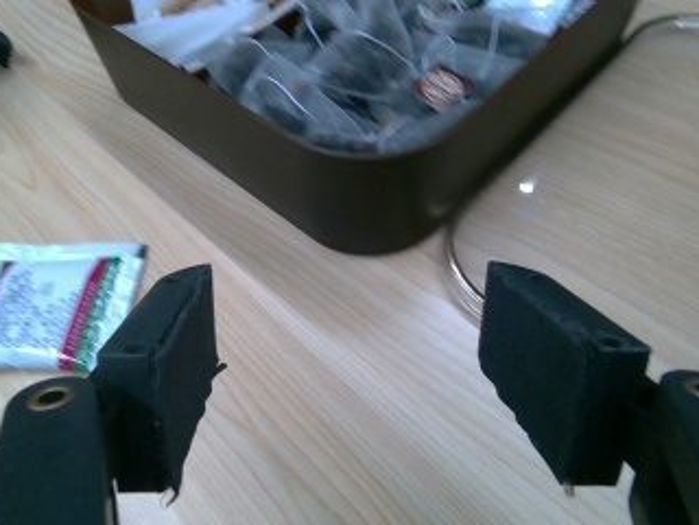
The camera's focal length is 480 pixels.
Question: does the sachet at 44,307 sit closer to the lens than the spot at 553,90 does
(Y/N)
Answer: Y

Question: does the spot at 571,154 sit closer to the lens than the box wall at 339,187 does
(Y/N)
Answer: N

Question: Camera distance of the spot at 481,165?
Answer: The depth is 22.0 cm.

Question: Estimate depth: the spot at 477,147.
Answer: Maybe 20.6 cm.

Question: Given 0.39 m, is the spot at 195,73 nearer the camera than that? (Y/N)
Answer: Y

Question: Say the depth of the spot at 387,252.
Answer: Roughly 22.0 cm from the viewpoint.

